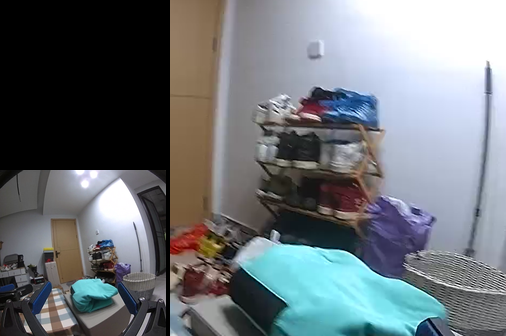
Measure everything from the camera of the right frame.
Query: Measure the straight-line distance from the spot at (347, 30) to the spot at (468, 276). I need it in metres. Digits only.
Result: 1.18
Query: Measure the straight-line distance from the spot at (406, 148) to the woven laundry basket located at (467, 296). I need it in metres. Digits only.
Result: 0.67
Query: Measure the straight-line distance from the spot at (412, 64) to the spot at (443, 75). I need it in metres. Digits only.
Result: 0.14
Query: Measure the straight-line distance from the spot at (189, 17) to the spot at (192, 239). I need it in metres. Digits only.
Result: 1.41
